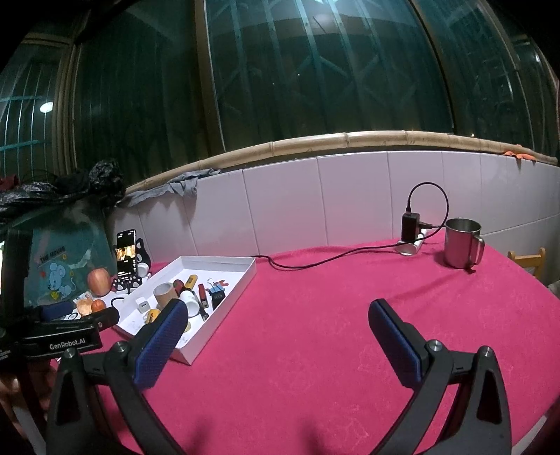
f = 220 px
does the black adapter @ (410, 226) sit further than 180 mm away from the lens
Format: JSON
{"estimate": true}
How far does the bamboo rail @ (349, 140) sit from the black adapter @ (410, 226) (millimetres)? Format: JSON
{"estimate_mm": 282}
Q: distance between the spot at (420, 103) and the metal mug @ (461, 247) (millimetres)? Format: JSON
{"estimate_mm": 559}
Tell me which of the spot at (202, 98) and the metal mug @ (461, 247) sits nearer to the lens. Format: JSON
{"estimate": "metal mug @ (461, 247)"}
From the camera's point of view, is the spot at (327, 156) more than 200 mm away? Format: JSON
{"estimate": true}
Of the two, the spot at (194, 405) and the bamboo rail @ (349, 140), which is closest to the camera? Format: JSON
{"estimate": "spot at (194, 405)"}
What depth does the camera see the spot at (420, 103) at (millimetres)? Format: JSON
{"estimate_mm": 537}
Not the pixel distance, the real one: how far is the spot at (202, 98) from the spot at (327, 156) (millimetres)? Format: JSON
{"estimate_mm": 458}
